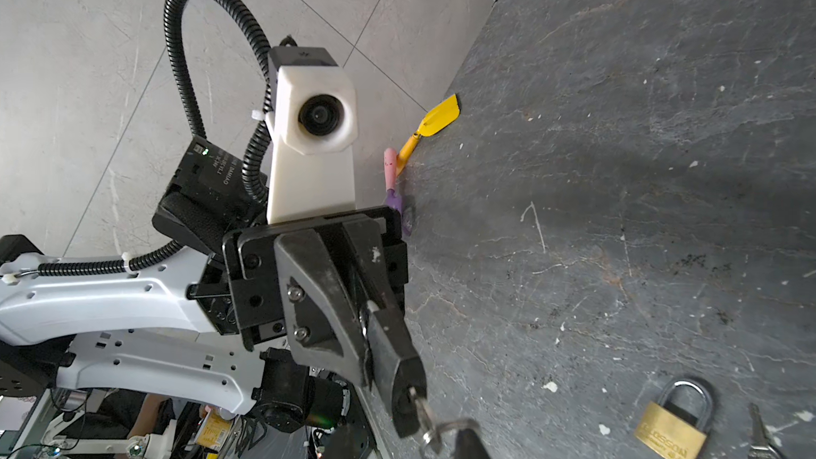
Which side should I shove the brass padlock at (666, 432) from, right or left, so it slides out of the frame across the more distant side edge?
right
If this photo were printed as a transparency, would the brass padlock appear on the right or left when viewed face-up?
right
